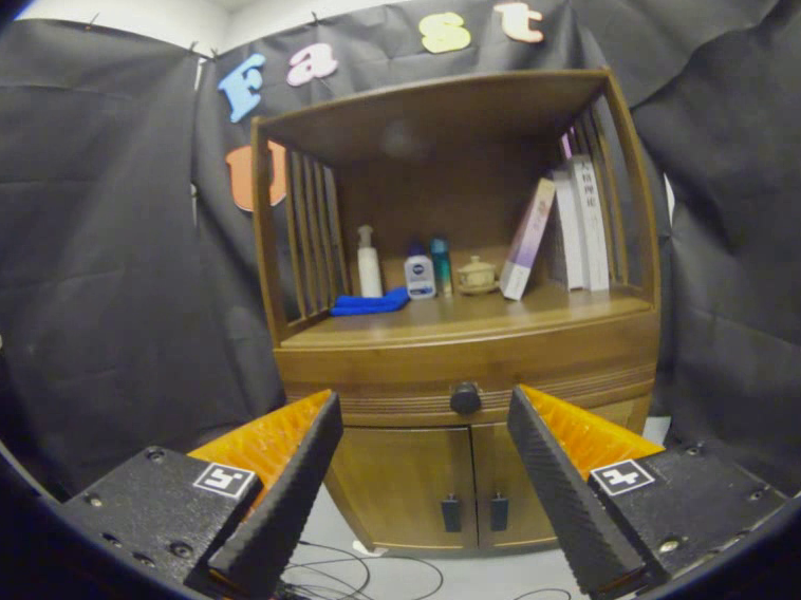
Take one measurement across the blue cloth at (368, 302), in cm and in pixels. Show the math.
True size ≈ 15.0 cm
Edges: (332, 308), (408, 297)
Size in pixels = √((408 - 332)² + (308 - 297)²) = 77 px
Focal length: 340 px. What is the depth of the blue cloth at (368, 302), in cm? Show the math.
Depth = focal length × true size / size in pixels = 340 × 15.0 / 77 = 66.2 cm
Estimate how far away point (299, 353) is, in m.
0.435
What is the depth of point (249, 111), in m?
1.128
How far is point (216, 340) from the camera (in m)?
1.071
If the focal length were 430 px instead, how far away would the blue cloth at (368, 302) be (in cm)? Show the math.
Depth = focal length × true size / size in pixels = 430 × 15.0 / 77 = 83.8 cm
